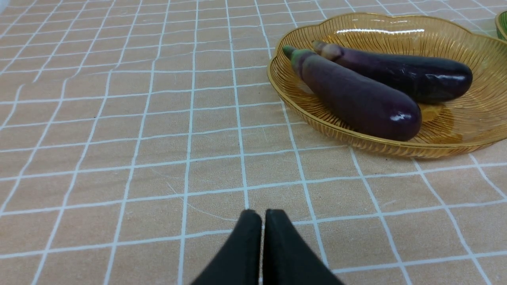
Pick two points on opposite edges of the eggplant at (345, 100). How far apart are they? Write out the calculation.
Actual size ~ 4.1 cm
Edge pixels: (338, 116), (358, 73)
Size in the image = sqrt((358 - 338)**2 + (116 - 73)**2) = 47 px
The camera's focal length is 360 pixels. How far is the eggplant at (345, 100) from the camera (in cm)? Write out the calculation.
Distance from the camera = focal length * actual size / size in the image = 360 * 4.1 / 47 = 31.4 cm
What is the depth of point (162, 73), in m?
0.42
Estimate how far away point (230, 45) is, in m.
0.48
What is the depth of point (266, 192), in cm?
27.6
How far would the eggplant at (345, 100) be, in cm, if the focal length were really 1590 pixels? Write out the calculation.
Distance from the camera = focal length * actual size / size in the image = 1590 * 4.1 / 47 = 138.7 cm
